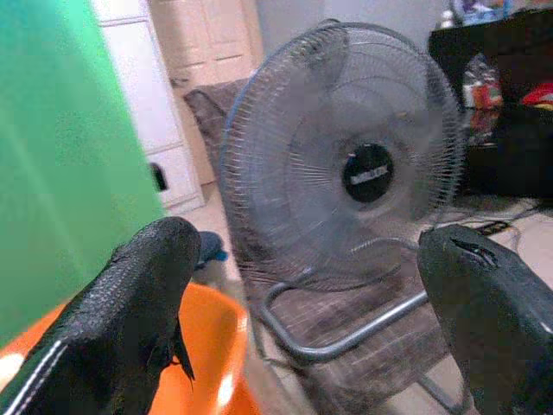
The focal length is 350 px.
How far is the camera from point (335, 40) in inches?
18.14

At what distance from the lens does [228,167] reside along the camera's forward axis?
0.488 m

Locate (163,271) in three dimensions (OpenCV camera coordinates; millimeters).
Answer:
(-25, 14, 75)

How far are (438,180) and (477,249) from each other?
1.645ft

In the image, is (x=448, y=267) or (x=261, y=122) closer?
(x=448, y=267)

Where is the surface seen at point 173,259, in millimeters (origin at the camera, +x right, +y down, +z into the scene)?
(-24, 12, 80)

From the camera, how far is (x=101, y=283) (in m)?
0.064

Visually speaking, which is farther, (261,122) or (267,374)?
(267,374)

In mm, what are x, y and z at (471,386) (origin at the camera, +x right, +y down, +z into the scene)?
(39, 37, 71)

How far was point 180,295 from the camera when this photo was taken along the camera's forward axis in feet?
0.271

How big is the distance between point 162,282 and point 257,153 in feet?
1.366

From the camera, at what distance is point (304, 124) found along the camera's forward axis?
1.569ft

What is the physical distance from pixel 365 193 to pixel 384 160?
0.179 feet

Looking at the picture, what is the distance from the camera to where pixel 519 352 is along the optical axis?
6.2 cm

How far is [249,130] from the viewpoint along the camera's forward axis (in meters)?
0.473

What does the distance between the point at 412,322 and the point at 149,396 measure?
0.612 meters

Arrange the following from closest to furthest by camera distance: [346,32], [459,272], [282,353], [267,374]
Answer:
[459,272], [346,32], [282,353], [267,374]

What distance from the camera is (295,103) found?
0.471 meters

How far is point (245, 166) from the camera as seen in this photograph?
0.484 m

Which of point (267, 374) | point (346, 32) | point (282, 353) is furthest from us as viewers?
point (267, 374)

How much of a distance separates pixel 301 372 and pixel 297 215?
0.284 metres

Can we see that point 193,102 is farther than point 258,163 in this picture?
Yes

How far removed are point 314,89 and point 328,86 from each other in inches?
0.82
